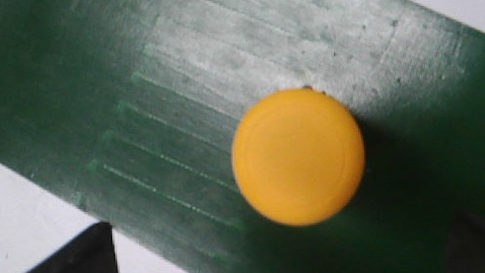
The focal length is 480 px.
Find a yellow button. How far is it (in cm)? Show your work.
Pixel: (297, 143)
Edges: (298, 89), (298, 225)
Span in the image = 225 - 89 = 136 px
Real span: about 4.1 cm
Depth = focal length * real span / span in the image = 480 * 4.1 / 136 = 14.5 cm
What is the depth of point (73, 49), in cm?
23.1
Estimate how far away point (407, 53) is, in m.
0.203
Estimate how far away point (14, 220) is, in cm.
31.5
